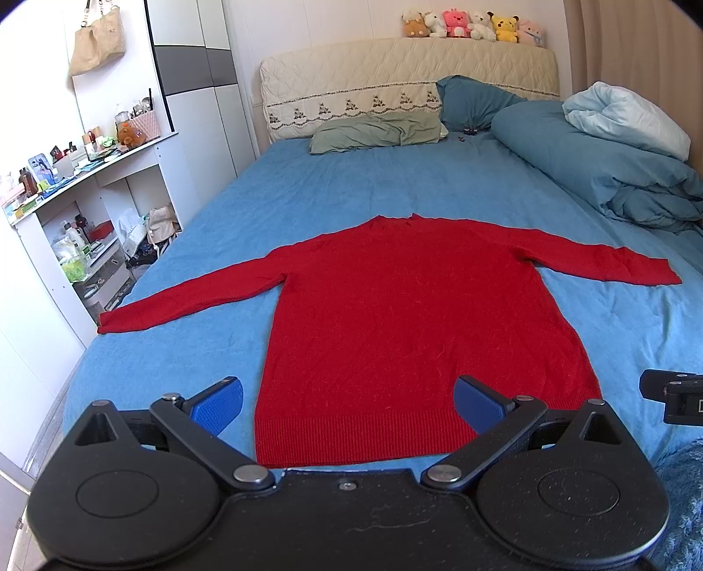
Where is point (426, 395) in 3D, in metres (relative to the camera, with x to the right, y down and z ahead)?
(0.088, 0.107, 0.359)

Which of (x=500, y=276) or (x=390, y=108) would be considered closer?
(x=500, y=276)

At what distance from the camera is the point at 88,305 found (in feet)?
3.024

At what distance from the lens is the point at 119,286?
42.56 inches

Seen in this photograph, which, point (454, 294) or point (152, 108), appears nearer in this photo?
point (454, 294)

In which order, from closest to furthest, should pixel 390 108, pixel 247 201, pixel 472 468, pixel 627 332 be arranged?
pixel 472 468 → pixel 627 332 → pixel 247 201 → pixel 390 108

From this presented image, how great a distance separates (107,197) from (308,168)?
0.925 m

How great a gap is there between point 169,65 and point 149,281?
1.211m

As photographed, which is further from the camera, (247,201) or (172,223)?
(172,223)

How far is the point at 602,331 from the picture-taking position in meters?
0.372

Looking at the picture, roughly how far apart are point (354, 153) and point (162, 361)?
3.751 ft

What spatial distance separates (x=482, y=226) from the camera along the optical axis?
64.0 cm

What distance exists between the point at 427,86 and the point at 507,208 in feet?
3.968

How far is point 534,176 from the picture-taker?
86.8cm

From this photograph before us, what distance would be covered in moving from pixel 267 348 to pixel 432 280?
0.280 metres

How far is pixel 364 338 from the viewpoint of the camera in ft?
1.463

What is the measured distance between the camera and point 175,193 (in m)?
1.183

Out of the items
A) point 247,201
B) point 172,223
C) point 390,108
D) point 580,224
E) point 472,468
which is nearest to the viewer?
point 472,468

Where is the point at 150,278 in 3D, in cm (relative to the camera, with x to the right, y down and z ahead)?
(-47.7, -5.8, 66.4)

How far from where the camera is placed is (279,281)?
58.5 cm

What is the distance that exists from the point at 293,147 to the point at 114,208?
934mm

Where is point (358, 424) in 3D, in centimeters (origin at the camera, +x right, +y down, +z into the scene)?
(0.9, 13.6, 34.4)

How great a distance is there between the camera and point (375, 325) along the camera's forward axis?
46.1 cm
